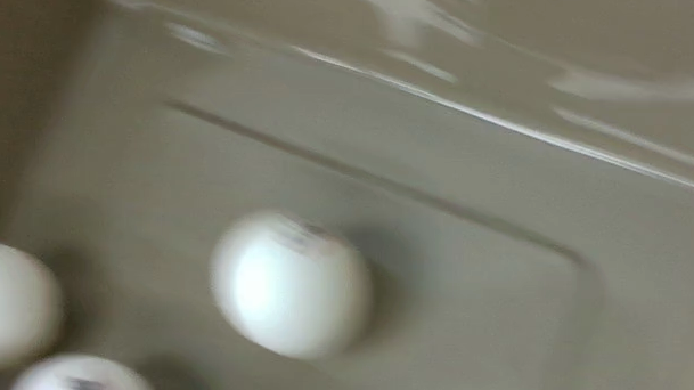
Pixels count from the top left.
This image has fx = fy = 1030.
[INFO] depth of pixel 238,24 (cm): 38
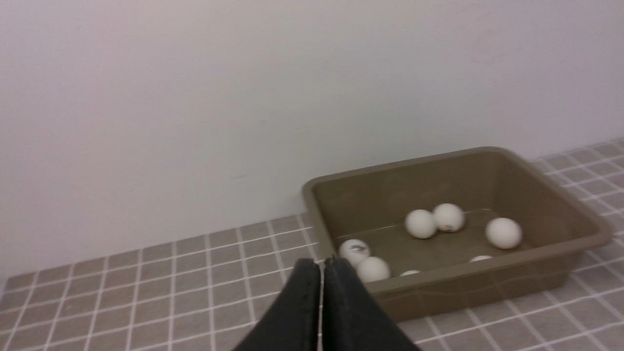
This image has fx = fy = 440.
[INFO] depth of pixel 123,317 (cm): 52
